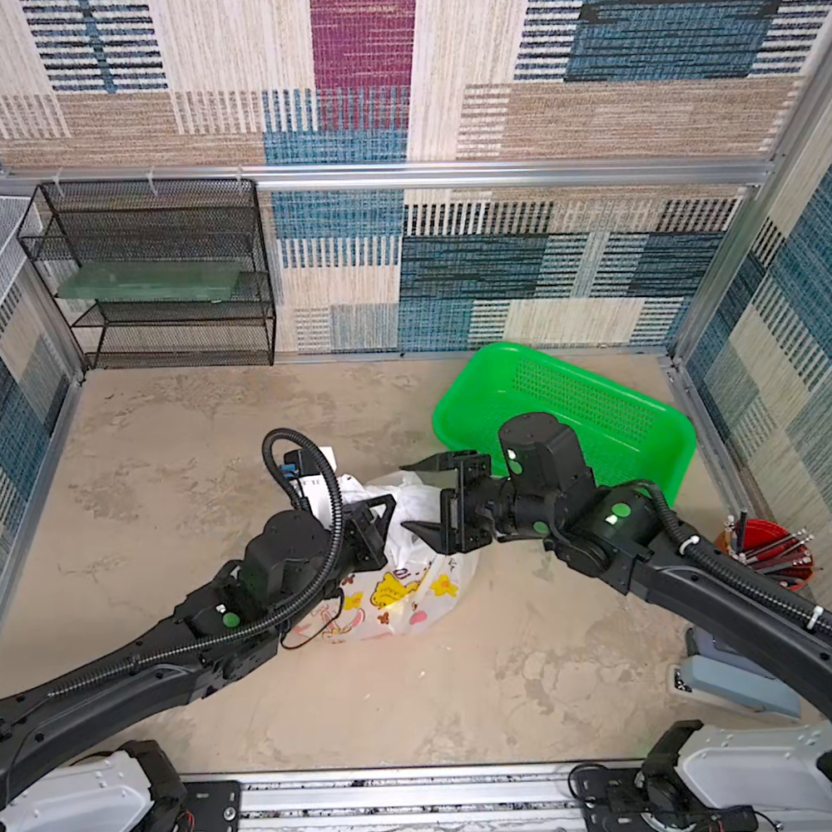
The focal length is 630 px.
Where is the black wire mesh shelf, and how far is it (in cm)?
(158, 272), 108.9 cm
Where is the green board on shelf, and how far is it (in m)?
(141, 280), 0.977 m
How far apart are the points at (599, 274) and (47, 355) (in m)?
1.026
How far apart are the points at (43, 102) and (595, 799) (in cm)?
115.4
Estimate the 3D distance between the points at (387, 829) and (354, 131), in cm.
92.3
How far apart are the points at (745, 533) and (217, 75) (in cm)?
93.6
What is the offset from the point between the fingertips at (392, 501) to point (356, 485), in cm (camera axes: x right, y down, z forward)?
-4.2, -2.0, -1.5
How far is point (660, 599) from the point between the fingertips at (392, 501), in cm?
30.9
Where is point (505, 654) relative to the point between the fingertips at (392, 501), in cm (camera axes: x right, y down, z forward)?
16.4, 22.9, 12.9
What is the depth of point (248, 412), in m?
1.150
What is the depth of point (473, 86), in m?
0.877
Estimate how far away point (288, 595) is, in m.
0.570
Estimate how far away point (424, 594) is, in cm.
82.2
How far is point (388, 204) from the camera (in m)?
1.025
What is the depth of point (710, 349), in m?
1.183
